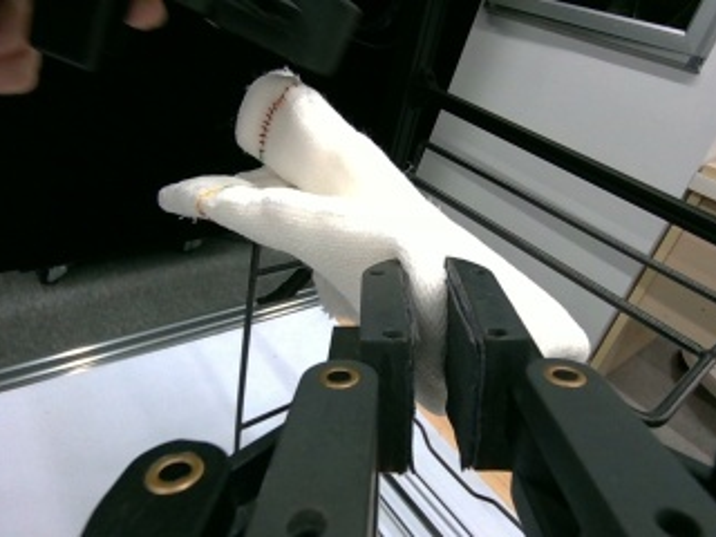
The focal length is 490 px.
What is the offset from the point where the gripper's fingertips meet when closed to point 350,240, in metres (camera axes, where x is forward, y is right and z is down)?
(0.018, -0.016, -0.014)

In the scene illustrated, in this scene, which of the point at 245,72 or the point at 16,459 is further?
the point at 245,72

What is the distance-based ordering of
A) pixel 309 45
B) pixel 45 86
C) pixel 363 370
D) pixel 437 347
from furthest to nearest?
pixel 45 86
pixel 309 45
pixel 437 347
pixel 363 370

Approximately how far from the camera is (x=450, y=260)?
4.40 inches

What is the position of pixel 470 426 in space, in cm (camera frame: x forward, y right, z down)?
(8.0, 1.9, 2.6)

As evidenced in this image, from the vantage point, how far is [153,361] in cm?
45.6

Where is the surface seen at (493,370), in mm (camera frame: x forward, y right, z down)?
(76, 21, 16)

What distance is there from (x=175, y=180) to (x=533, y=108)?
41.75 inches

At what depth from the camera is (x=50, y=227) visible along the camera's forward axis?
1349mm

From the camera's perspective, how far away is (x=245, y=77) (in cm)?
138.0

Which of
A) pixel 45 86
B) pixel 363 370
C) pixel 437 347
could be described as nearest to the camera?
pixel 363 370

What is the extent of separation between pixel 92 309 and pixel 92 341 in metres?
0.134

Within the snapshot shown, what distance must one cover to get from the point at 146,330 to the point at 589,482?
1.482 metres

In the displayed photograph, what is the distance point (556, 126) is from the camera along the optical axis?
51.15 inches

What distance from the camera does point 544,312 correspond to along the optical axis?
0.120m

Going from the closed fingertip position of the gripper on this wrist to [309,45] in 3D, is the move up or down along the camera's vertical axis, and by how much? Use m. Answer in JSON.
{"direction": "up", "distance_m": 0.076}

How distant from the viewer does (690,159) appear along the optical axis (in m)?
1.067

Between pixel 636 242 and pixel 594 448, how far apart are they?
1346 millimetres

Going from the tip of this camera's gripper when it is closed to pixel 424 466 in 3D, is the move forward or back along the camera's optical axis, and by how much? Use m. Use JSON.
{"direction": "forward", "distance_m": 0.300}

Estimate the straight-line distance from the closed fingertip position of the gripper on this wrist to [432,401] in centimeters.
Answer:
2.5

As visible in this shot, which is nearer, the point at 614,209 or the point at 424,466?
the point at 424,466

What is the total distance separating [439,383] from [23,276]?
1694 millimetres

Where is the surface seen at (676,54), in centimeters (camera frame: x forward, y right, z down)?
(103.7, 70.7, -47.5)

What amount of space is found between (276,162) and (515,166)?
4.604 feet

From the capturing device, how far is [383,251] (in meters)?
0.122

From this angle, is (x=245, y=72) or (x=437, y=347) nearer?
(x=437, y=347)

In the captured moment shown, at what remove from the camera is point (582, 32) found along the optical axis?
1195 mm
